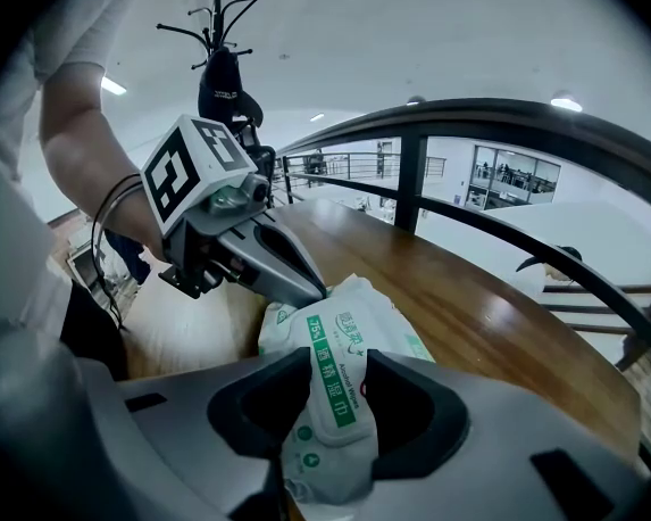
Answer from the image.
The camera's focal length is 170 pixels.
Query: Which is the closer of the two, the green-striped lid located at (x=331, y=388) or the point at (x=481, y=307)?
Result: green-striped lid located at (x=331, y=388)
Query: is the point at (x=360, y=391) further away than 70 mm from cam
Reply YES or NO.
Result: YES
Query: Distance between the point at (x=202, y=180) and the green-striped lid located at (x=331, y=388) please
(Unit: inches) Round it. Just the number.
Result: 6
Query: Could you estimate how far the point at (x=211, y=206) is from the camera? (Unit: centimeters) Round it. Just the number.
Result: 12
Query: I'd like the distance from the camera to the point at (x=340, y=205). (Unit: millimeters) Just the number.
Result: 588
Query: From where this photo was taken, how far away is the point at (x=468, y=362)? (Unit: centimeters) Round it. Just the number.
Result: 12
